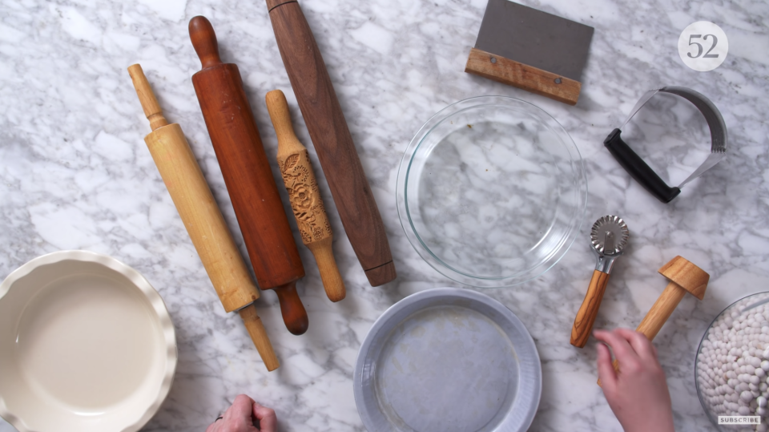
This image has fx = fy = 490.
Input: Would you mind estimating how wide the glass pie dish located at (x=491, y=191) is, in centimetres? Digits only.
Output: 24.7
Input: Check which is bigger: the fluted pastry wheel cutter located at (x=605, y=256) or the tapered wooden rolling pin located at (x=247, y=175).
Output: tapered wooden rolling pin
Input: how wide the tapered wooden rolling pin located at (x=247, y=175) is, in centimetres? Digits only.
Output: 5.7
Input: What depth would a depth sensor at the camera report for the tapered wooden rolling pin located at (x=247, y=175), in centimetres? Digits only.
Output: 58.0
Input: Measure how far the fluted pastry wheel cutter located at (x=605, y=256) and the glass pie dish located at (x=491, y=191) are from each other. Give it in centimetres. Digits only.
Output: 16.8
